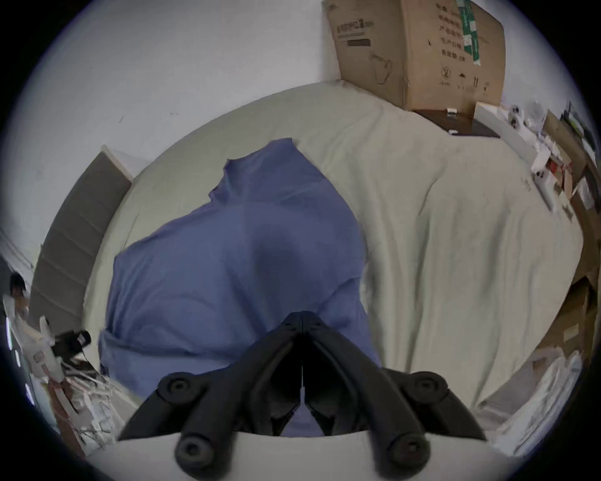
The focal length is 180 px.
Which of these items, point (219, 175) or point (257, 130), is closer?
point (219, 175)

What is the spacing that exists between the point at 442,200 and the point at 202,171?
57.8cm

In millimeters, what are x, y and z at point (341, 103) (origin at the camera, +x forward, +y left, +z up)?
(451, -130, 439)

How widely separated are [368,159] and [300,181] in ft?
0.423

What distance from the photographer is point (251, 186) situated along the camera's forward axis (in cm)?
31.5

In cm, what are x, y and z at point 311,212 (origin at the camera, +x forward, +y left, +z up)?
(24.8, -1.6, 4.0)

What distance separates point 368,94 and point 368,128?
1.063ft

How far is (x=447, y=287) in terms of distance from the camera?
0.150 m

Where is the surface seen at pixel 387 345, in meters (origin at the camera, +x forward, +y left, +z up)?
(0.144, -0.086, -0.104)

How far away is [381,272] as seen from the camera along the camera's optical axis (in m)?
0.184

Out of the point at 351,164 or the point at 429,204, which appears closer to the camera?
the point at 429,204

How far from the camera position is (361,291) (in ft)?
0.594

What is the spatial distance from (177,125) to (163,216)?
0.729 m

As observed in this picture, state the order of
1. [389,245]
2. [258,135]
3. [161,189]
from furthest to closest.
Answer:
[161,189] > [258,135] > [389,245]

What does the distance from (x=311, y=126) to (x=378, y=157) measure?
0.727 feet

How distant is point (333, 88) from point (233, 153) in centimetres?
54.5

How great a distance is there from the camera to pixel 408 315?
15.2cm

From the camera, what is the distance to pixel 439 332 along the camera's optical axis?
13.1 cm

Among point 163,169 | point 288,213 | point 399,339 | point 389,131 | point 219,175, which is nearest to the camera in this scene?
point 399,339

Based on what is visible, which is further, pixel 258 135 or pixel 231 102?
pixel 231 102

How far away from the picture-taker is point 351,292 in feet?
0.594

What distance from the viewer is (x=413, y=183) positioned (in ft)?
0.751

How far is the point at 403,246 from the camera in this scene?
190 millimetres
